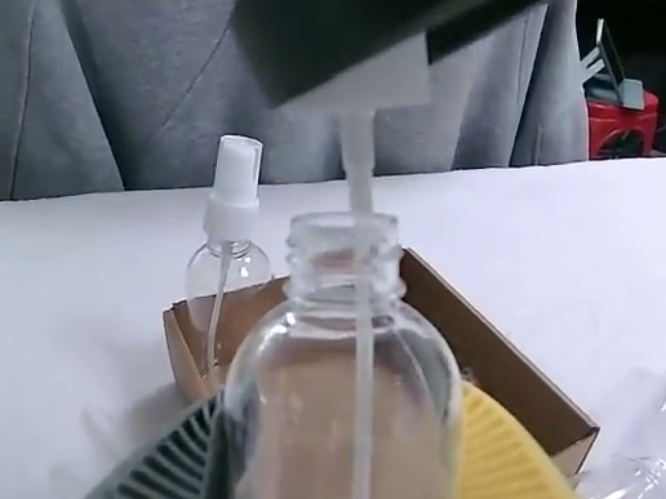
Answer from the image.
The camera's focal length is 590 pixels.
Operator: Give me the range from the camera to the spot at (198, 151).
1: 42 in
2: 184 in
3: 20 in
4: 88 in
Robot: 3
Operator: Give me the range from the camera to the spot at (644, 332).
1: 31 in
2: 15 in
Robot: 2
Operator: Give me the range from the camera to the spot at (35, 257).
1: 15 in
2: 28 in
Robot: 1
